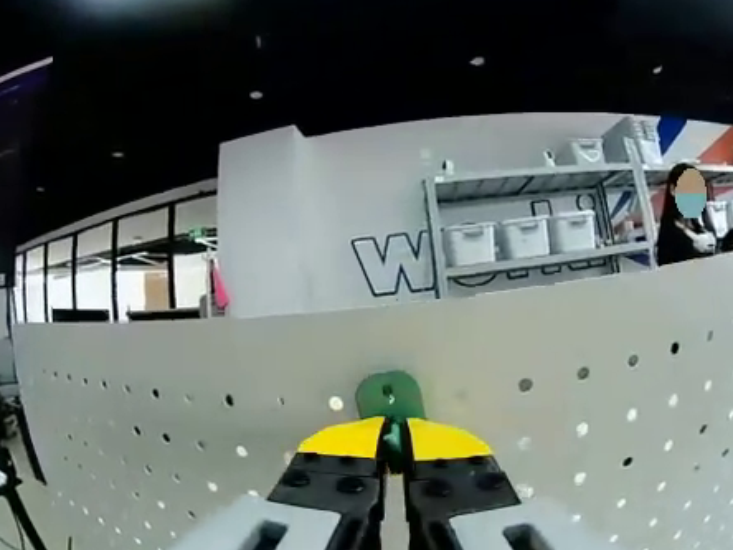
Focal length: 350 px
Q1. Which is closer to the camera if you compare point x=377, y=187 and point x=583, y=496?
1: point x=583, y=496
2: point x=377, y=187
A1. 1

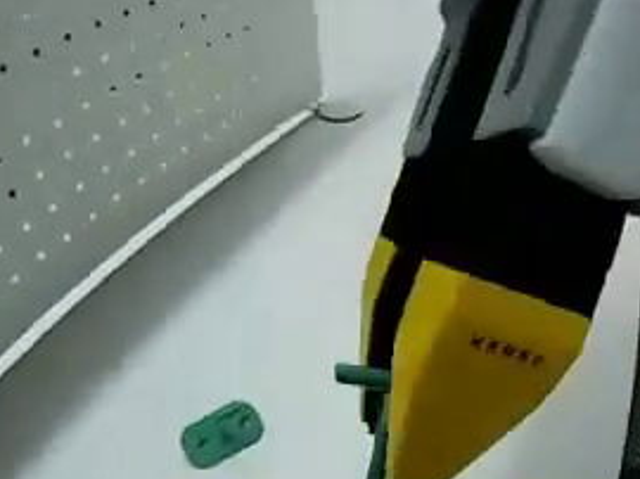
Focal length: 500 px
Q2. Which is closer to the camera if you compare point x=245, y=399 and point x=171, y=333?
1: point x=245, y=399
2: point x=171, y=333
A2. 1

